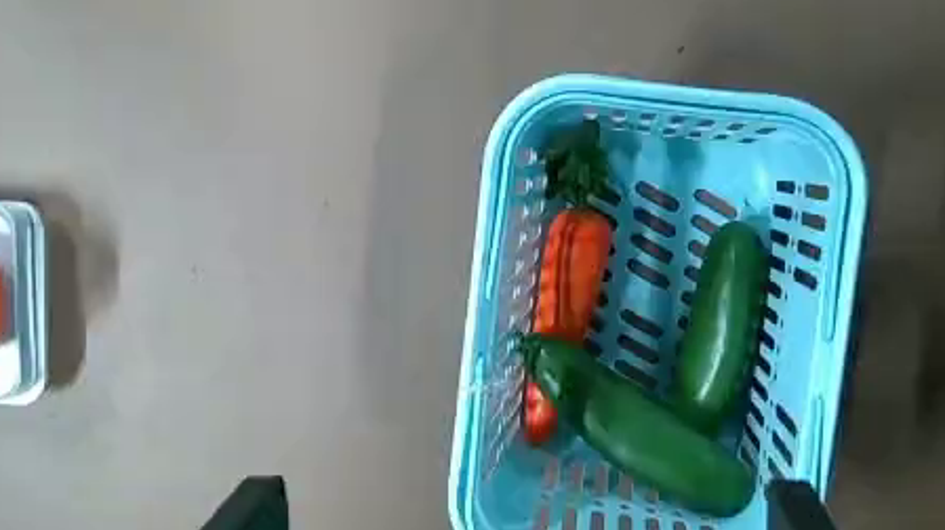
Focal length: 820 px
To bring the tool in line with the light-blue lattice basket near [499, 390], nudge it left.
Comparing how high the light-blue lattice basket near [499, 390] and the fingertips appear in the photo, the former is higher.
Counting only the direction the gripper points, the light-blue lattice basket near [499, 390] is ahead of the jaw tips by 0.322 meters.
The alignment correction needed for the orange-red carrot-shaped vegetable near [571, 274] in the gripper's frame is 0.003 meters to the right and 0.038 meters down.
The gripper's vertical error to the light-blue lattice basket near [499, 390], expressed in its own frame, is 0.096 meters down.
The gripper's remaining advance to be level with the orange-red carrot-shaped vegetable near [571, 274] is 0.382 meters.
